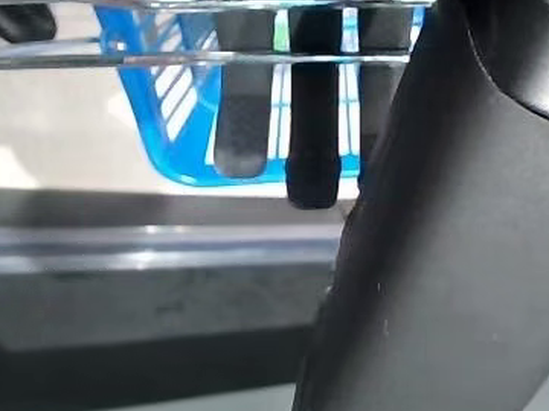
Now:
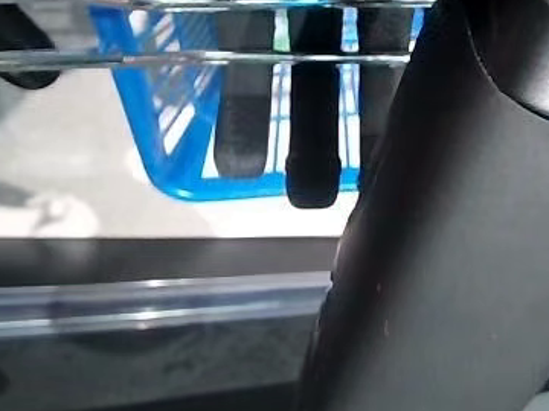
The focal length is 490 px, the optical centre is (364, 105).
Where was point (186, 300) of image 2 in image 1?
[178, 246]
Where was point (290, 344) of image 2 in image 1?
[275, 292]
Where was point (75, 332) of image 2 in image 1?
[74, 270]
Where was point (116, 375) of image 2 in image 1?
[111, 313]
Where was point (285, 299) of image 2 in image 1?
[269, 249]
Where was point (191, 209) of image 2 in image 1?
hidden
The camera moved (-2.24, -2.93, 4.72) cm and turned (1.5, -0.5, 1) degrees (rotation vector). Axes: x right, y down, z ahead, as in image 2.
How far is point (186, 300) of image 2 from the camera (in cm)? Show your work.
In image 1: (178, 246)
Lens distortion: small
With the camera's turn undone = (178, 246) rotated by (-1.5, 0.5, -1) degrees = (184, 263)
Parallax in y = 263 - 300 = -37 px
Pixels from centre = 263 - 105 = 158 px
Depth = (focal length * move down - pixels from centre * move ahead) / parallax = (490 * (-2.93) - 158 * 4.72) / (-37) = (-1435.7 - 745.76) / (-37) = -2181.46 / (-37) = 59.0 cm
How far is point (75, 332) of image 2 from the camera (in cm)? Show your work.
In image 1: (74, 270)
Lens distortion: small
With the camera's turn undone = (74, 270) rotated by (-1.5, 0.5, -1) degrees = (80, 289)
Parallax in y = 289 - 332 = -43 px
Pixels from centre = 289 - 105 = 184 px
Depth = (focal length * move down - pixels from centre * move ahead) / parallax = (490 * (-2.93) - 184 * 4.72) / (-43) = (-1435.7 - 868.48) / (-43) = -2304.18 / (-43) = 53.6 cm
